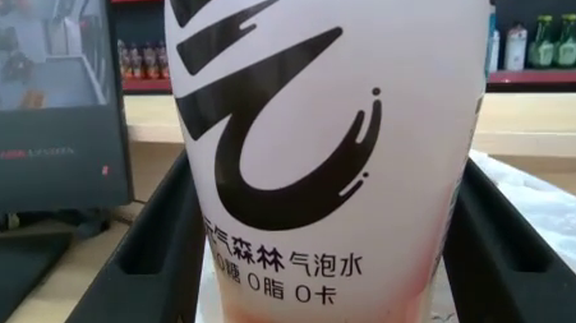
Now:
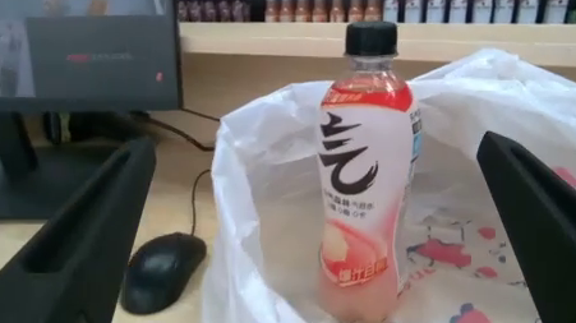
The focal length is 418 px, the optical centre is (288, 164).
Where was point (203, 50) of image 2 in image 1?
[152, 140]
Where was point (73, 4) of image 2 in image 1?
[5, 98]
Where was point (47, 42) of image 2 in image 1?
out of view
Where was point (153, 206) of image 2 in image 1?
hidden
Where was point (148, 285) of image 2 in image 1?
out of view
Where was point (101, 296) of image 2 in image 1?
on the gripper
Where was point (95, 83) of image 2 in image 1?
[33, 181]
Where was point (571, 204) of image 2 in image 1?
on the gripper
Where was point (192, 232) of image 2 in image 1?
out of view
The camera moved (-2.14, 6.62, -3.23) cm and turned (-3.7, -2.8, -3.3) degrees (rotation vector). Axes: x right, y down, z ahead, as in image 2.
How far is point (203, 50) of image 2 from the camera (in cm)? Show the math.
Same point in image 1: (152, 140)
Lens distortion: small
Without the rotation = (152, 140) rotated by (3.7, 2.8, 3.3) degrees = (176, 106)
Disparity in y = 106 - 50 = 56 px
Pixels from centre = 106 - 164 = -58 px
Depth = (focal length × move down - pixels from centre × move ahead) / disparity = (418 × 6.62 - (-58) × (-3.23)) / 56 = (2767.16 - 187.34) / 56 = 2579.82 / 56 = 46.1 cm
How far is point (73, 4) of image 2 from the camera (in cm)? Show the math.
Same point in image 1: (5, 98)
Lens distortion: small
Without the rotation = (5, 98) rotated by (3.7, 2.8, 3.3) degrees = (35, 57)
Disparity in y = 57 - 4 = 53 px
Pixels from centre = 57 - 164 = -107 px
Depth = (focal length × move down - pixels from centre × move ahead) / disparity = (418 × 6.62 - (-107) × (-3.23)) / 53 = (2767.16 - 345.61) / 53 = 2421.55 / 53 = 45.7 cm
